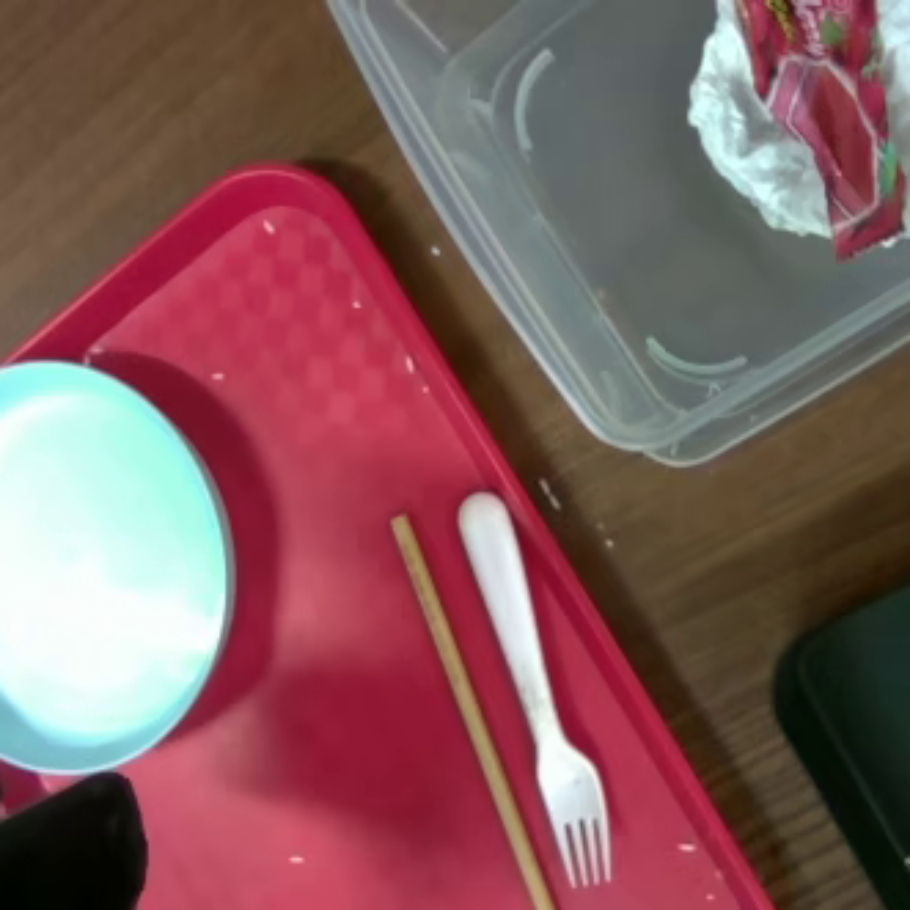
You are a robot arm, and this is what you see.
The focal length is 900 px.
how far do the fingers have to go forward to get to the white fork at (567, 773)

Still 20.5 cm.

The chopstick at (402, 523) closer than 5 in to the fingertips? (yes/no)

No

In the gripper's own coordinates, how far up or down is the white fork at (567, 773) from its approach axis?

Move the gripper 17.9 cm down.

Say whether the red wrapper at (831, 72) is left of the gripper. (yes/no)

No

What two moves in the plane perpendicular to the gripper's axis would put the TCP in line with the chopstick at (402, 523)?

Shift 7.1 cm left and 9.6 cm down.

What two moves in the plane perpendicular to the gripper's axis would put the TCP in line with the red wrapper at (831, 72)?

Go 8.4 cm right and 7.5 cm up.

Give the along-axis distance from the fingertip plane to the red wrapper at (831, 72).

Roughly 25.1 cm.

